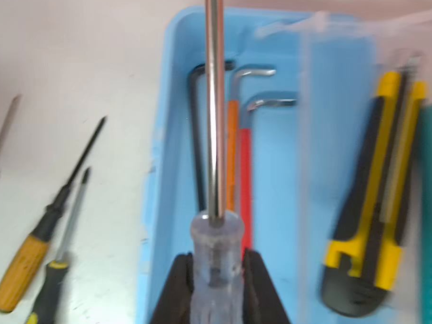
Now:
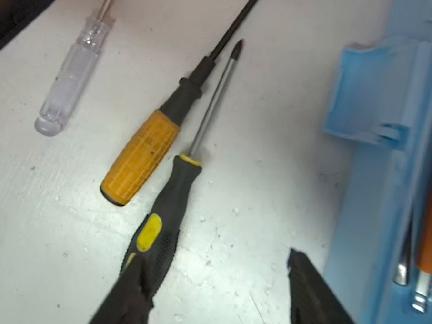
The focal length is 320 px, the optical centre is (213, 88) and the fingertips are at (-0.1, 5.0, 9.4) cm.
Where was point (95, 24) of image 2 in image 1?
out of view
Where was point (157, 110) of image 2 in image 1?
[30, 234]
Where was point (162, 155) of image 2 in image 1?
[36, 266]
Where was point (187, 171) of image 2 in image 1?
[53, 275]
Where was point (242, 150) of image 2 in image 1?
[98, 247]
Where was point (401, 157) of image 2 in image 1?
[146, 248]
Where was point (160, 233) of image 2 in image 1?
out of view
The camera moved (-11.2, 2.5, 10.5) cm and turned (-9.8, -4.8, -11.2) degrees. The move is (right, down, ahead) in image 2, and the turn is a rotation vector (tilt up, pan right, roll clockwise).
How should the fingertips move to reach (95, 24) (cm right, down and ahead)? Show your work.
Match in image 1: out of view, so can't triangulate
Estimated depth ≈ 20.2 cm
Right of the camera ≈ -7.4 cm
Down from the camera ≈ -3.8 cm
From the fingertips = (right, down, depth) - fingertips = (-7.4, -3.8, 20.2) - (-0.1, 5.0, 9.4) = (-7.3, -8.8, 10.8) cm
Between the fingers? no
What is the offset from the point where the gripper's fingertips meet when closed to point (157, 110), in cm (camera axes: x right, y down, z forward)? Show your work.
Match in image 1: (30, 234)
Lens distortion: small
Without the rotation = (30, 234) rotated by (9.8, 4.8, 11.2) degrees = (55, 136)
Parallax in x = 55 - 157 = -102 px
Pixels from centre = 55 - 213 = -158 px
Depth = (focal length * move right - pixels from centre * move ahead) / parallax = (320 * (-11.2) - (-158) * 10.5) / (-102) = (-3584 - (-1659)) / (-102) = -1925 / (-102) = 18.9 cm
Right of the camera = (x - centre x) * depth / focal length = (157 - 213) * 18.9 / 320 = -3.3 cm
Down from the camera = (y - centre y) * depth / focal length = (110 - 88) * 18.9 / 320 = 1.3 cm
From the fingertips = (right, down, depth) - fingertips = (-3.3, 1.3, 18.9) - (-0.1, 5.0, 9.4) = (-3.2, -3.7, 9.5) cm
Between the fingers? no
